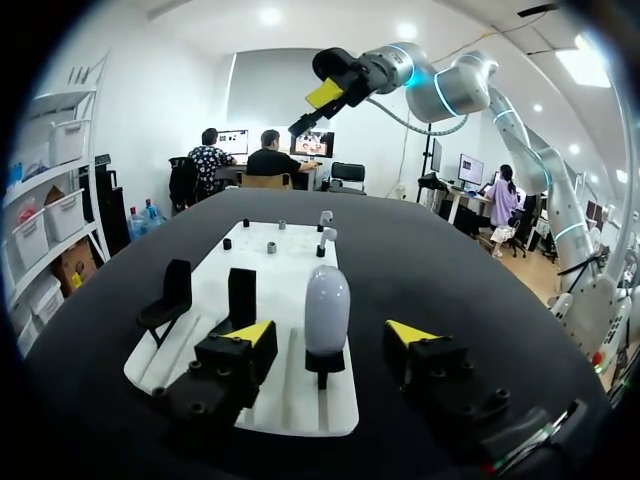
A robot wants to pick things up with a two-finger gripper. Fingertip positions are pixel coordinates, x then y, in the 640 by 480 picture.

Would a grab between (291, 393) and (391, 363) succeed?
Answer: No

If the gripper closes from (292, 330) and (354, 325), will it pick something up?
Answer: Yes

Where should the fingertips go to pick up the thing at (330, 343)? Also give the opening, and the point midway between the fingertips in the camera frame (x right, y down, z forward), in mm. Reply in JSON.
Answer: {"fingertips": [[283, 328], [365, 332]], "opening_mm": 45, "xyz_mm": [-2, 47, 107]}

